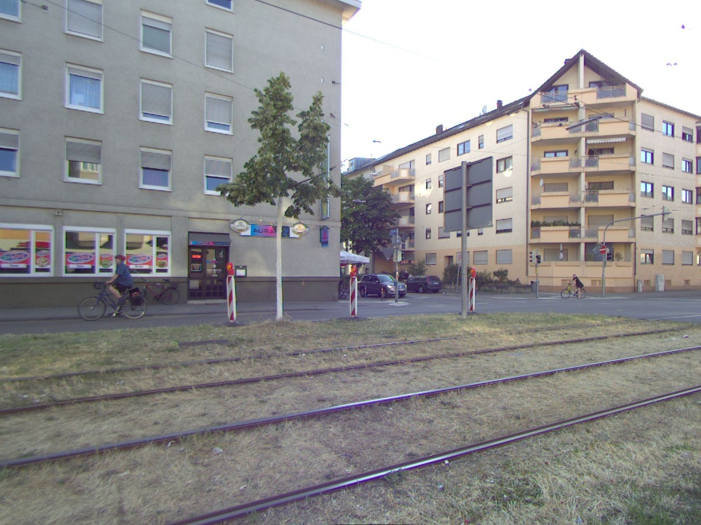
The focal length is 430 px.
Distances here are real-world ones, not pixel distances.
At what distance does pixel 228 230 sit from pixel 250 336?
1228 cm

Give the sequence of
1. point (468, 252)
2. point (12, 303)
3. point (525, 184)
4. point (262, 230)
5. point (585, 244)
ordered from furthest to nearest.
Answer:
point (468, 252)
point (525, 184)
point (585, 244)
point (262, 230)
point (12, 303)

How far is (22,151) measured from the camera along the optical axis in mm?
16488

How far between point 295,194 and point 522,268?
32126mm

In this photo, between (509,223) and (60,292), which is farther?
(509,223)

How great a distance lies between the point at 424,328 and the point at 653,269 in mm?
36177

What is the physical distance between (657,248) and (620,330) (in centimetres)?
3438

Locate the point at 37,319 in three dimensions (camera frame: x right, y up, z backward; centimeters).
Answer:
(-919, -161, -1327)

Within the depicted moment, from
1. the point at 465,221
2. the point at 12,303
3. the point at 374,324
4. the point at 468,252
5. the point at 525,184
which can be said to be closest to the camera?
the point at 374,324

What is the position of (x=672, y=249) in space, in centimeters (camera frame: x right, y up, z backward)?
(2933, 117, -3760)

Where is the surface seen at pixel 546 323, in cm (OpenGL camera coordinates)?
(497, -150, -1066)

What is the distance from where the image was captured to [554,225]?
3451 cm

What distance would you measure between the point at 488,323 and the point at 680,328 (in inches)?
185

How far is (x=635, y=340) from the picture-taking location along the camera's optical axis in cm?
845

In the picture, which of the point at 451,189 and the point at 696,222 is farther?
the point at 696,222

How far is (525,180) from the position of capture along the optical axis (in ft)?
122

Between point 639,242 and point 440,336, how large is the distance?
35.1 meters

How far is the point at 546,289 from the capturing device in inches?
1303

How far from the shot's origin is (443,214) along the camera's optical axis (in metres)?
12.9

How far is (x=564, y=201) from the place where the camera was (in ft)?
113

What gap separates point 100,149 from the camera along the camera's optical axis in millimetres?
17580

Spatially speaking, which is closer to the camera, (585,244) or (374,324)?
(374,324)

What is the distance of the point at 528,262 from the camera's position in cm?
3663
